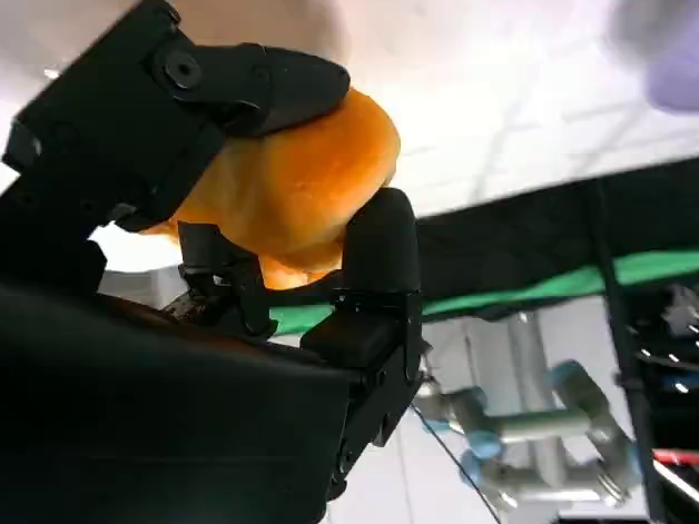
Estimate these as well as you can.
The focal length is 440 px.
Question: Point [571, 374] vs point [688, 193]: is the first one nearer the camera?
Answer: no

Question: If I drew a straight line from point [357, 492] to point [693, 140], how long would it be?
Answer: Looks like 1.91 m.

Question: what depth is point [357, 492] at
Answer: I'd estimate 1.90 m.

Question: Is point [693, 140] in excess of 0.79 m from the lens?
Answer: no

